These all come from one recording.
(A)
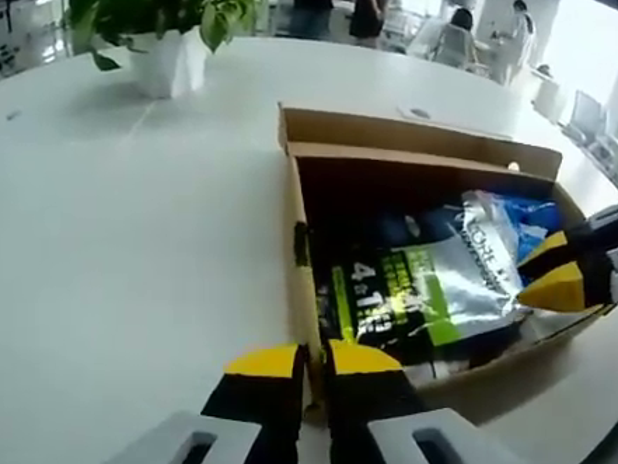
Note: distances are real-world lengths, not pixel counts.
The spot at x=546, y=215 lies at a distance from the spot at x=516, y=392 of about 15.9 centimeters.
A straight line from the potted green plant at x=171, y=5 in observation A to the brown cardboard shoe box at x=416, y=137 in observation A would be 40.7 centimeters long.
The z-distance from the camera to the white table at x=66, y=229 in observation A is 23.3 centimeters.
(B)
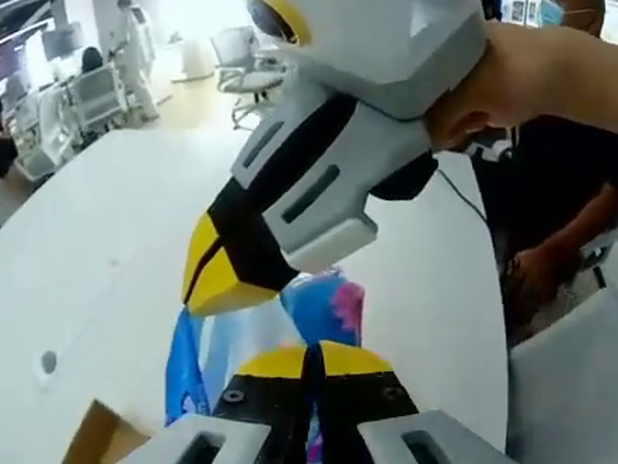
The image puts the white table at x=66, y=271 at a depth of 40.9 centimeters.
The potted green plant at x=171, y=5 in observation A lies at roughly 30.3 centimeters from the camera.
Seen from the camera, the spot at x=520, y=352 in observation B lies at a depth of 27.1 centimeters.
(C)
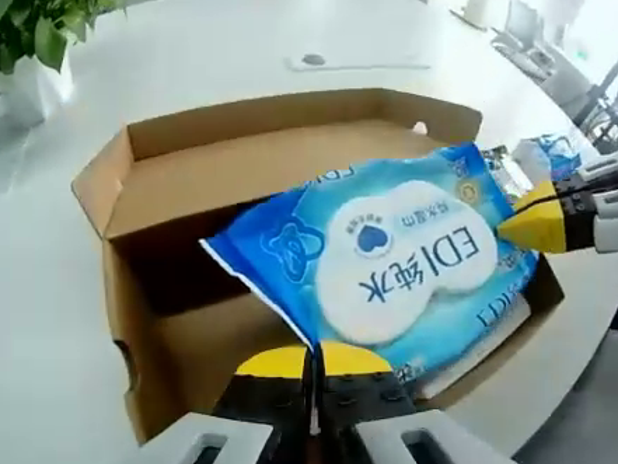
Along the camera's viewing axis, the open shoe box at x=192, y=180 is 20.8 centimeters out.
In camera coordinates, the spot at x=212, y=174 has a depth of 21.4 centimeters.
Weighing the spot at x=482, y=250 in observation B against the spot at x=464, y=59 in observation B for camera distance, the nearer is the spot at x=464, y=59 in observation B.
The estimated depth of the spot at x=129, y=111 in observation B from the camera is 292.8 centimeters.
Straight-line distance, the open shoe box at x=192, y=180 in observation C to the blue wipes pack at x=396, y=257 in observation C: 15.5 centimeters.
